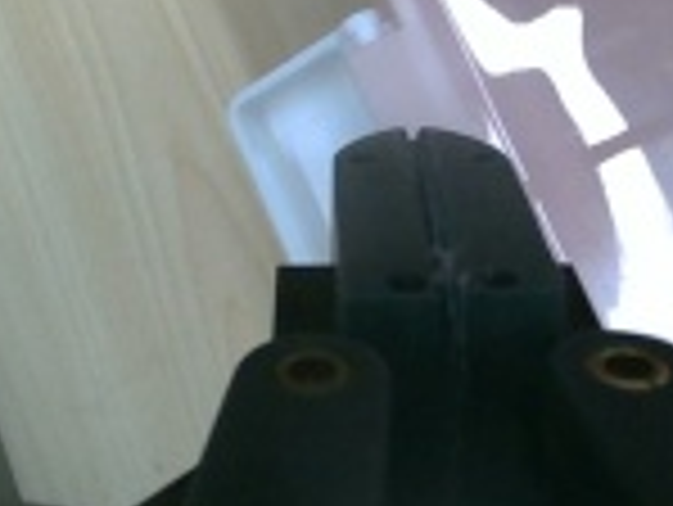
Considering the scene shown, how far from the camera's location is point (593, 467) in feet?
0.221

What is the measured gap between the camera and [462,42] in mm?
244

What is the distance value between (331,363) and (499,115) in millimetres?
178

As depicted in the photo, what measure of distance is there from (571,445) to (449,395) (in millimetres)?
14

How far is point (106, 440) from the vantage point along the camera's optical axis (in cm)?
25.9

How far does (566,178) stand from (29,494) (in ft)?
0.525

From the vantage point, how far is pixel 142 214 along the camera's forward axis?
10.12 inches

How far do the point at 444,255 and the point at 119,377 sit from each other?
186 mm

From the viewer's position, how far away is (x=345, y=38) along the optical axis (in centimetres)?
10.3

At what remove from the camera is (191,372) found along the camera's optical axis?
0.256 metres

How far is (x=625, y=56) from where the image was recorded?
239mm

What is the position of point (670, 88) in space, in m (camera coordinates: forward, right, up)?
(0.238, 0.082, 0.040)

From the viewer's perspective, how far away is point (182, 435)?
256 mm

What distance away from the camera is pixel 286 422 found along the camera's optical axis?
6.9 centimetres

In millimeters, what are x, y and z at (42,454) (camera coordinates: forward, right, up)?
(261, -76, -52)

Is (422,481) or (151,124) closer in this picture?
(422,481)

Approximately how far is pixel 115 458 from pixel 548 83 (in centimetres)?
14.6

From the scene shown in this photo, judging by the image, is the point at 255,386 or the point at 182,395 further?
the point at 182,395

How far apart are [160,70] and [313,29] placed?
0.138 ft

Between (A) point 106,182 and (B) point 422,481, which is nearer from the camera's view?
(B) point 422,481

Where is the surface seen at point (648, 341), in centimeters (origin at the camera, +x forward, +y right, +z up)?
(7.9, 2.5, -0.7)
